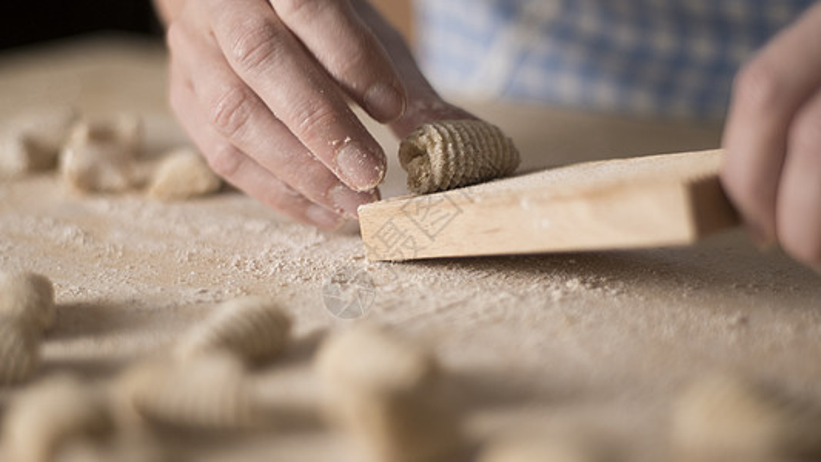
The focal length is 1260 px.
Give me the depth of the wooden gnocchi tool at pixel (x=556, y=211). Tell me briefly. Around 340 millimetres.
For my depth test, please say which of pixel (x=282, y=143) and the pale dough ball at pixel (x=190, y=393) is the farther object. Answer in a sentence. Pixel (x=282, y=143) is more distant.
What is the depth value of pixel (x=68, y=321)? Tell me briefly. About 361 millimetres.
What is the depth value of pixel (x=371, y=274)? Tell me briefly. Maybe 388 millimetres.
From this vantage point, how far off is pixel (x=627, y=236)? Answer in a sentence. It's 326 millimetres away.
